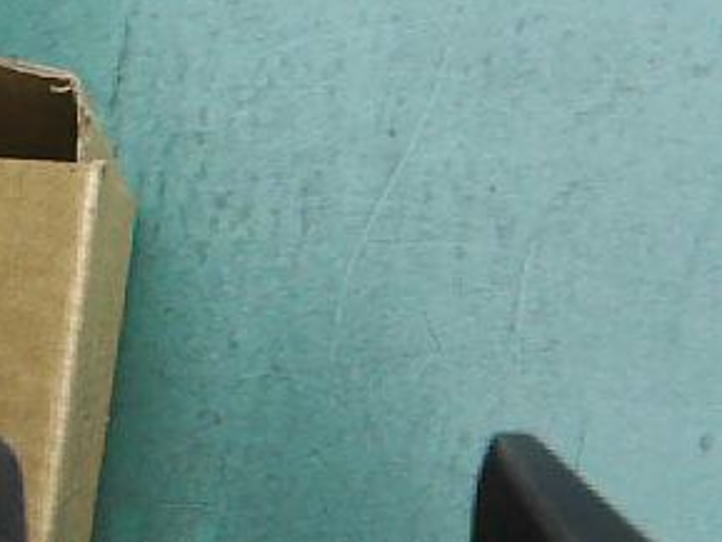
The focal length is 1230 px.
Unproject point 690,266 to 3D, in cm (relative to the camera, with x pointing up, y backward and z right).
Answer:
(0.2, -34.9, 8.9)

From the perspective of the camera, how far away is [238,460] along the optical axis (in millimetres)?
334

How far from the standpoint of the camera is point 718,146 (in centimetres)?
35.2

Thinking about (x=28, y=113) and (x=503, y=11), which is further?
(x=503, y=11)

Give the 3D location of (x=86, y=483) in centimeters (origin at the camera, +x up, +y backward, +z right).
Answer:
(-5.1, -29.2, -6.5)

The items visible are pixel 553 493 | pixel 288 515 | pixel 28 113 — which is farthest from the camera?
pixel 288 515

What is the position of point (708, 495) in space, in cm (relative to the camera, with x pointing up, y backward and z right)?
(-5.9, -34.3, 9.0)

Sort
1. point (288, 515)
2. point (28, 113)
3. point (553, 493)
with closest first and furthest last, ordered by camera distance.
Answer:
point (553, 493) → point (28, 113) → point (288, 515)

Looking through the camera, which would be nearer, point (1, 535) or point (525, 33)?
point (1, 535)

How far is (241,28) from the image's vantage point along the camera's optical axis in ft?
1.130

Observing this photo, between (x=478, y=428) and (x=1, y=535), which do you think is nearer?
(x=1, y=535)

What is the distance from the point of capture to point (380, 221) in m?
0.343

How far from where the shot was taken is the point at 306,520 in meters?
0.334

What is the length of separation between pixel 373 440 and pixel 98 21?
14.0 centimetres

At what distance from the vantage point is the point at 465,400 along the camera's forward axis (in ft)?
1.117

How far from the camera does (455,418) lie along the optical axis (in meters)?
0.340

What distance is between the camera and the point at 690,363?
1.136 ft

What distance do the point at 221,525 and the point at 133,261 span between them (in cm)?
7.5

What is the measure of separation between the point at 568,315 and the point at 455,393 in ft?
0.122

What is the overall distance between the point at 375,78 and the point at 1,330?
0.487ft

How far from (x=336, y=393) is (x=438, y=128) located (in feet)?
0.258

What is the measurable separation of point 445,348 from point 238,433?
0.199ft

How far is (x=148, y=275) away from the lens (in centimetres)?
33.6
